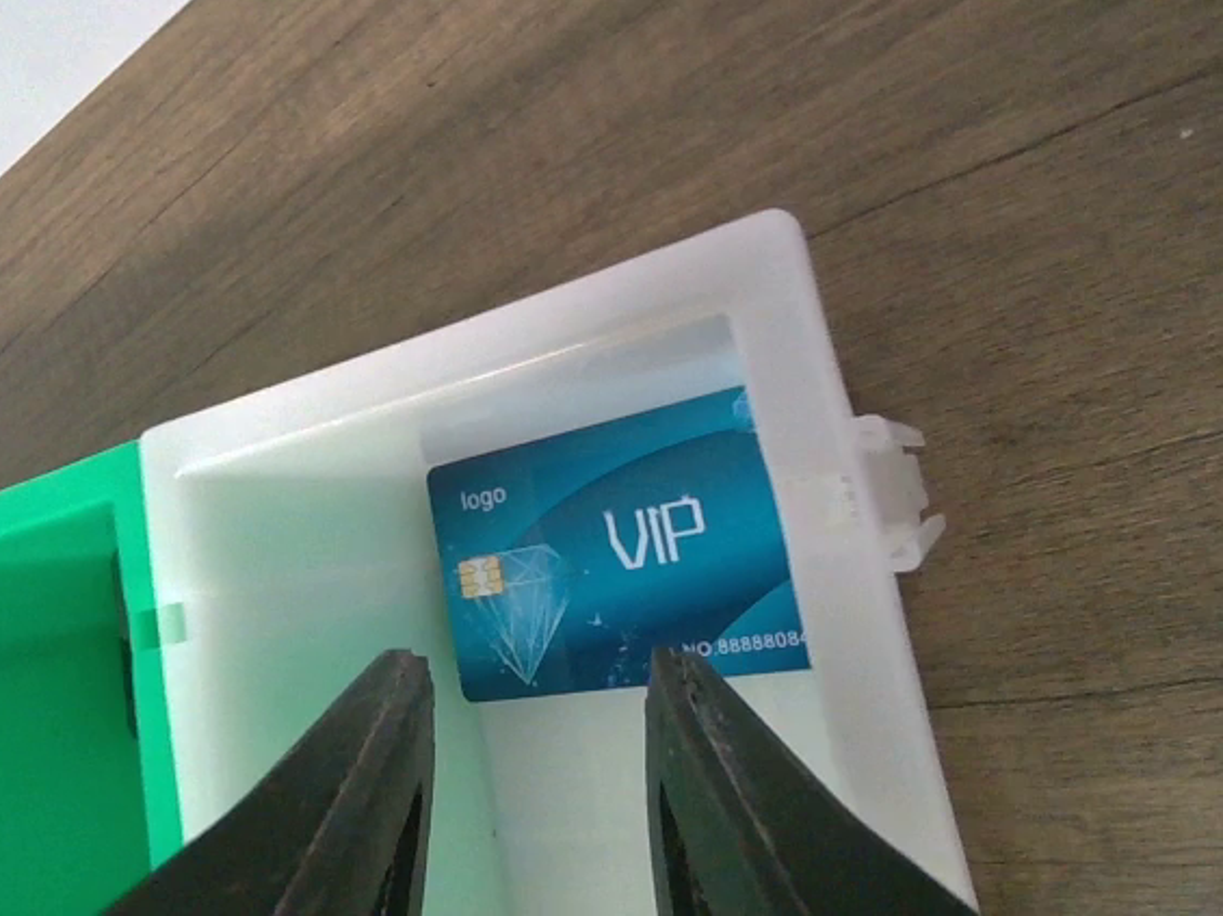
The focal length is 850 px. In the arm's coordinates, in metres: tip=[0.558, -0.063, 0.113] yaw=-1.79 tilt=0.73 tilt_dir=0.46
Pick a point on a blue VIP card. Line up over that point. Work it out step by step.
Blue VIP card: pixel (628, 559)
Going straight down, the gripper lands at: (736, 615)
Gap right in the image ≈ -0.022 m
Gap up in the image ≈ 0.010 m
Image right, in the arm's axes = (cos(yaw), sin(yaw)) = (cos(-1.79), sin(-1.79)) = (-0.217, -0.976)
Image up, in the arm's axes = (-sin(yaw), cos(yaw)) = (0.976, -0.217)
Move = gap right · image right + gap up · image up = -0.022 · (-0.217, -0.976) + 0.010 · (0.976, -0.217) = (0.015, 0.019) m
Target = tip + move = (0.558, -0.063) + (0.015, 0.019) = (0.573, -0.044) m
Length of the move = √(0.015² + 0.019²) = 0.024 m
Lined up before moving (within 0.02 m)? 0.024 ≥ 0.02, so no
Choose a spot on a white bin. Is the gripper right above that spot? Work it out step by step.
White bin: pixel (832, 421)
Going straight down, the gripper lands at: (736, 615)
Gap right in the image ≈ 0.030 m
Gap up in the image ≈ 0.031 m
Image right, in the arm's axes = (cos(yaw), sin(yaw)) = (cos(-1.79), sin(-1.79)) = (-0.217, -0.976)
Image up, in the arm's axes = (-sin(yaw), cos(yaw)) = (0.976, -0.217)
Move = gap right · image right + gap up · image up = 0.030 · (-0.217, -0.976) + 0.031 · (0.976, -0.217) = (0.024, -0.036) m
Target = tip + move = (0.558, -0.063) + (0.024, -0.036) = (0.582, -0.099) m
Length of the move = √(0.024² + (-0.036)²) = 0.043 m
Lined up (within 0.02 m)? 0.043 ≥ 0.02, so no
